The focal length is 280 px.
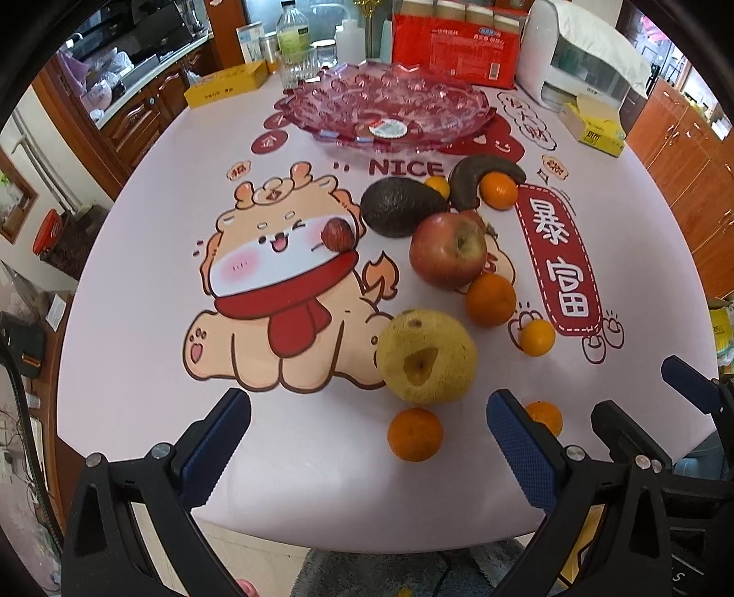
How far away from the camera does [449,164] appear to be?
1.029 ft

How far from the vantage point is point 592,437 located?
0.627 feet

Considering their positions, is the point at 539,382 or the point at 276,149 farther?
the point at 276,149

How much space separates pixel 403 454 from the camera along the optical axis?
0.177 m

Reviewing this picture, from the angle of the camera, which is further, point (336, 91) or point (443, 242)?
point (336, 91)

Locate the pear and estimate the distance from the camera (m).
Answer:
[427,356], 0.177 m

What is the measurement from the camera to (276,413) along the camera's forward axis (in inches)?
8.38

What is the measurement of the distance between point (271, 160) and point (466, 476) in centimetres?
41.7

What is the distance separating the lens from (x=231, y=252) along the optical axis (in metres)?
0.270

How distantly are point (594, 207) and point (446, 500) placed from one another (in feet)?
1.406

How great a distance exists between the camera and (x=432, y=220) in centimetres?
21.2

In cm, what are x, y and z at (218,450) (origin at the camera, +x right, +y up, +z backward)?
(-5.0, -4.7, -7.9)

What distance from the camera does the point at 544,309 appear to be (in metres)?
0.241

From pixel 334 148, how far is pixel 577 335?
367mm

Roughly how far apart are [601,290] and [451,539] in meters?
0.310

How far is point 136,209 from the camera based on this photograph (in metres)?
0.313

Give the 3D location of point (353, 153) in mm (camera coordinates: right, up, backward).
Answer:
(-16, 202, -322)

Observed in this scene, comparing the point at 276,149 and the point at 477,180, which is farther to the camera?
the point at 276,149
